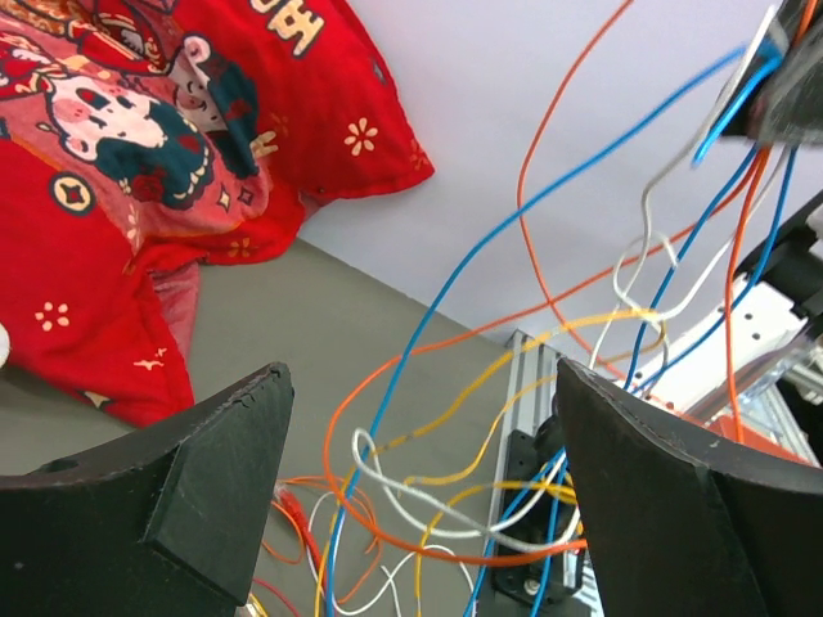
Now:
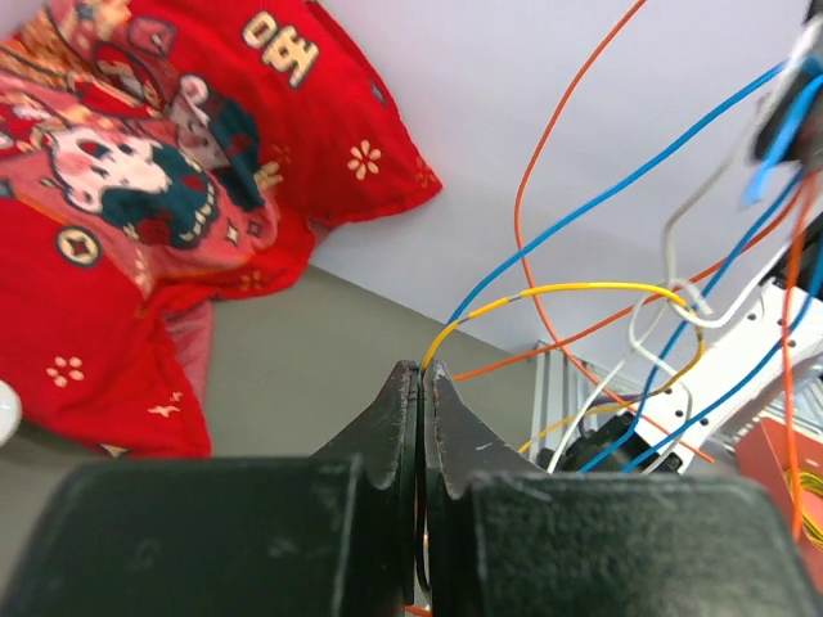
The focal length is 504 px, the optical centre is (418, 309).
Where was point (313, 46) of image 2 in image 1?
[318, 19]
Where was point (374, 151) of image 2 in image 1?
[371, 129]
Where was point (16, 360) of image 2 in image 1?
[3, 301]
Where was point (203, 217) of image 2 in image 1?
[197, 179]
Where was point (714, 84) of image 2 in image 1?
[701, 92]
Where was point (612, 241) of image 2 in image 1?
[594, 236]
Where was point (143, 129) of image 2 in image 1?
[141, 84]
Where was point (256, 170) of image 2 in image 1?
[252, 138]
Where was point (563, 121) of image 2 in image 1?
[557, 116]
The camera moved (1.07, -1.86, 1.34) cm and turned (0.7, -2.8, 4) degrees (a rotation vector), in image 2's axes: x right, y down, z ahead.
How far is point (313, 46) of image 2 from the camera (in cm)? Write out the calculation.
In image 1: (318, 19)
Lens distortion: small
Corrected for the turn = (318, 19) rotated by (-0.7, 2.8, -4) degrees = (325, 36)
Parallax in x = 325 - 313 = 12 px
Pixels from centre = 325 - 418 = -93 px
Depth = (focal length * move right - pixels from centre * move ahead) / parallax = (504 * 1.07 - (-93) * 1.34) / 12 = (539.28 - (-124.62)) / 12 = 663.9 / 12 = 55.3 cm
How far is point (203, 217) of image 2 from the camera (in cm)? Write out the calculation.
In image 1: (197, 179)
Lens distortion: small
Corrected for the turn = (197, 179) rotated by (-0.7, 2.8, -4) degrees = (218, 203)
Parallax in x = 218 - 203 = 15 px
Pixels from centre = 218 - 418 = -200 px
Depth = (focal length * move right - pixels from centre * move ahead) / parallax = (504 * 1.07 - (-200) * 1.34) / 15 = (539.28 - (-268)) / 15 = 807.28 / 15 = 53.8 cm
